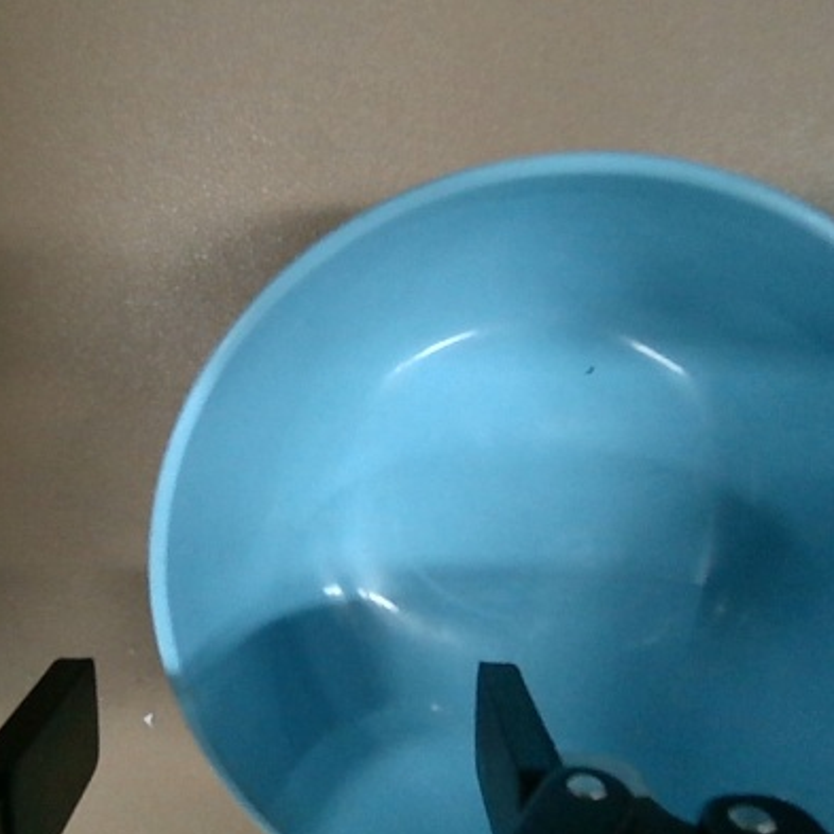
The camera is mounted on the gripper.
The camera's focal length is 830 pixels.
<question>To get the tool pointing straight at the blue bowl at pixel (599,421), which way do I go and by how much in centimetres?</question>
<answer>I'd say 6.6 cm to the right and 6.0 cm up.</answer>
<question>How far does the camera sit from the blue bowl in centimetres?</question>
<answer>The depth is 17.4 cm.</answer>
